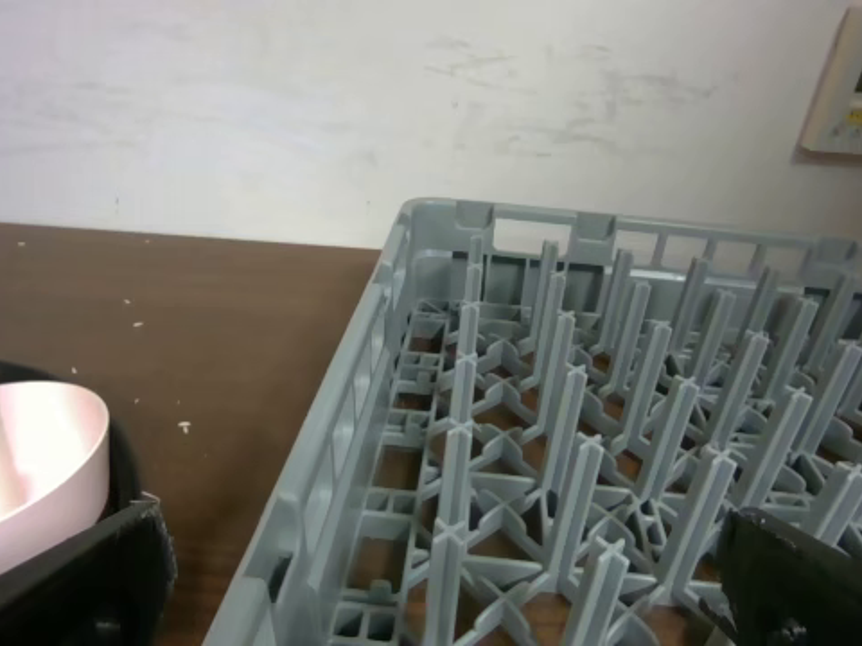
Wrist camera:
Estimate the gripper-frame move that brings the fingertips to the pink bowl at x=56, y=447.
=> left: 207 millimeters; down: 117 millimeters; forward: 178 millimeters
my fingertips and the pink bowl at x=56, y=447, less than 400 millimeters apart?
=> yes
